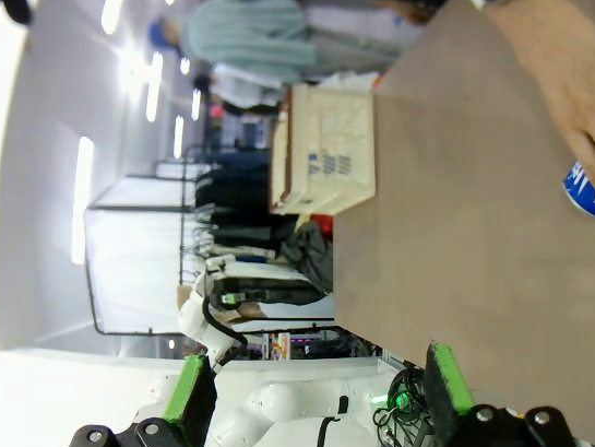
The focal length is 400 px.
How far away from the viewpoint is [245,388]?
1.783 m

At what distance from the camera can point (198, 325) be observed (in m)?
1.005

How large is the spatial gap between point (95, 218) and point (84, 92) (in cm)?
139.6

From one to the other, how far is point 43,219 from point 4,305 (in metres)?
0.735

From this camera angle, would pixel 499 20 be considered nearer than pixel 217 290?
Yes

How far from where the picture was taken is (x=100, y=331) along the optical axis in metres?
2.272

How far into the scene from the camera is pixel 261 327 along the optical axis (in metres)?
2.101

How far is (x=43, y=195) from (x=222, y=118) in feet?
7.979

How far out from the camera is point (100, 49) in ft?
10.653

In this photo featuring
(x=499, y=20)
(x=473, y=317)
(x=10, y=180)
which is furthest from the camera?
(x=10, y=180)

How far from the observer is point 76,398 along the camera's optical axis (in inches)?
65.34

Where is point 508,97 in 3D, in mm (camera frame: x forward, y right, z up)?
(432, 260, 157)

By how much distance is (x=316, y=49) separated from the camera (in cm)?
174.1

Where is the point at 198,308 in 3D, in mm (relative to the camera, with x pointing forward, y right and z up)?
(1005, -260, -221)

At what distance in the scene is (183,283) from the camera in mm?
1943

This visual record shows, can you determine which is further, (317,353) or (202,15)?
(317,353)

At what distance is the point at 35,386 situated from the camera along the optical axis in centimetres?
163.7

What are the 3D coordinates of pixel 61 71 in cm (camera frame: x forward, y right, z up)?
(261.8, -185.8, 120.4)

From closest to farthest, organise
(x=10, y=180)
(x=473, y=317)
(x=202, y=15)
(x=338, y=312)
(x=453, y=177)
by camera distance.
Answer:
(x=473, y=317)
(x=453, y=177)
(x=338, y=312)
(x=202, y=15)
(x=10, y=180)

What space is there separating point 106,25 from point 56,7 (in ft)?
3.175

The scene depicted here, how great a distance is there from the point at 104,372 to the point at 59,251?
121.3 centimetres

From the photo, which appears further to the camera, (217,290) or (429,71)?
(217,290)

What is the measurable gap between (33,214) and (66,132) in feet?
2.642
